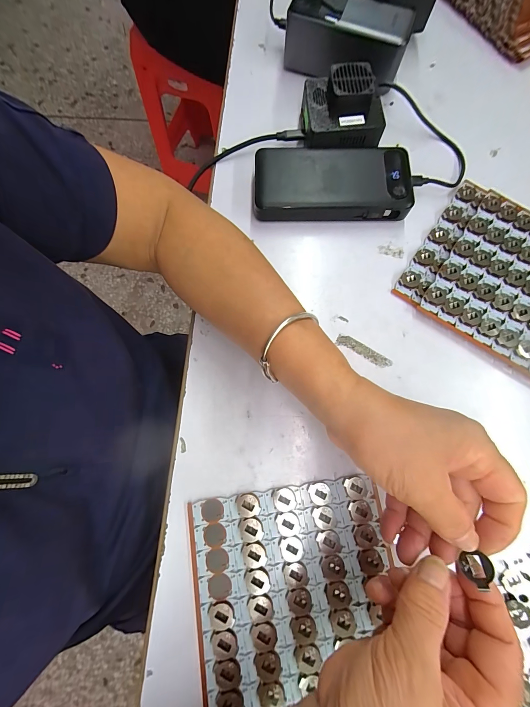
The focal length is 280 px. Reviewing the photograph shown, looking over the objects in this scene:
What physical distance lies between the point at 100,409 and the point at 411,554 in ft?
0.76

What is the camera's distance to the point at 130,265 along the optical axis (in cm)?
24.3

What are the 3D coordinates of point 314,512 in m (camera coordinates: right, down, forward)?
(0.041, 0.130, 0.231)

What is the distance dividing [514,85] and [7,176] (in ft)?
1.79

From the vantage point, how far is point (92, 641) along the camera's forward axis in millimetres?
862

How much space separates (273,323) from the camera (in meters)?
0.19

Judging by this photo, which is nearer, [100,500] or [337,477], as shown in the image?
[100,500]

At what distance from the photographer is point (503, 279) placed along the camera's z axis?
0.905 feet

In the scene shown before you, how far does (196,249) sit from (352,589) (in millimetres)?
289

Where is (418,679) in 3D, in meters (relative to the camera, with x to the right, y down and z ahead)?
(0.071, 0.151, 0.131)

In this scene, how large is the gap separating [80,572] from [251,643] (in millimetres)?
136

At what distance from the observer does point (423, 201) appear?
1.000ft

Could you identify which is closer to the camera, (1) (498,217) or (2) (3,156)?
(2) (3,156)

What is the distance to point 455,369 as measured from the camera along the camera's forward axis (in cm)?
26.1

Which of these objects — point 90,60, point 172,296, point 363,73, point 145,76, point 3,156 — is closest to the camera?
point 3,156

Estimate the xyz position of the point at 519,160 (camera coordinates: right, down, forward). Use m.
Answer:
(0.293, -0.223, 0.327)

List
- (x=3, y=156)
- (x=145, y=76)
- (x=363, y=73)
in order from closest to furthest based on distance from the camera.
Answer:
(x=3, y=156) < (x=363, y=73) < (x=145, y=76)

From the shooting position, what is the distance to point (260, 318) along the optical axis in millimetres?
196

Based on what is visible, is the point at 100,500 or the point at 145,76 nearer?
the point at 100,500

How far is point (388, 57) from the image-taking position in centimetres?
31.2

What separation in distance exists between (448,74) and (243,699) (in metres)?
0.67

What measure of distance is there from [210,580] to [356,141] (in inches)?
17.02

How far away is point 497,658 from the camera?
0.14m
